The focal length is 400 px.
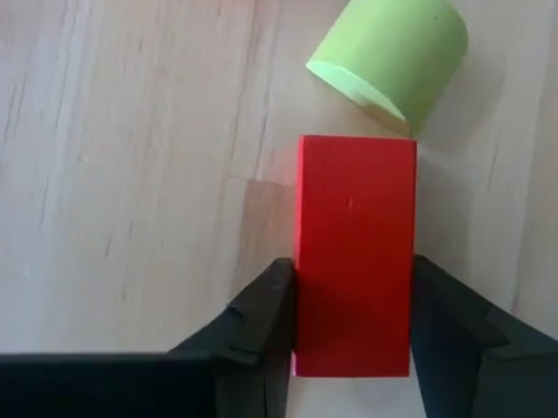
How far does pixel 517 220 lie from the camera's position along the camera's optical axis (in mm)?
108

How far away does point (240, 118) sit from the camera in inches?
4.30

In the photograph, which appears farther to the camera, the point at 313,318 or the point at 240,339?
the point at 313,318

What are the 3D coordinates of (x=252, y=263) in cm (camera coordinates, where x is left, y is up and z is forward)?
(0.7, -1.5, 11.0)

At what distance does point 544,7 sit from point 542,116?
0.03m

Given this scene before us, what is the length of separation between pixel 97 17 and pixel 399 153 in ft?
0.29

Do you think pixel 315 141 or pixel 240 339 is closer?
pixel 240 339

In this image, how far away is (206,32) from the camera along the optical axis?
0.11 meters

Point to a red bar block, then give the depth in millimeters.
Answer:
(354, 250), 90 millimeters

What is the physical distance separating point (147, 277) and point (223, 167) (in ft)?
0.12

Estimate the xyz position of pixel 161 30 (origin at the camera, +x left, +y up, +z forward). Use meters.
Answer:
(0.032, 0.048, 0.109)

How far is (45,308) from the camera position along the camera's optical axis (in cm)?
11.1

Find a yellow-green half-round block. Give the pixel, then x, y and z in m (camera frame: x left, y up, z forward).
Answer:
[389,55], at (-0.027, 0.038, 0.094)

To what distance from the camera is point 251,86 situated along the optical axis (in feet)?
0.36

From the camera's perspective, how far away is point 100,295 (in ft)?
0.36

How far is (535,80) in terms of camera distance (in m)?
0.11

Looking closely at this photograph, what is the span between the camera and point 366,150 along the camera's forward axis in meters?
0.09

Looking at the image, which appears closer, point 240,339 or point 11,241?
point 240,339

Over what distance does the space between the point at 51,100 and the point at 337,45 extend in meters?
0.08
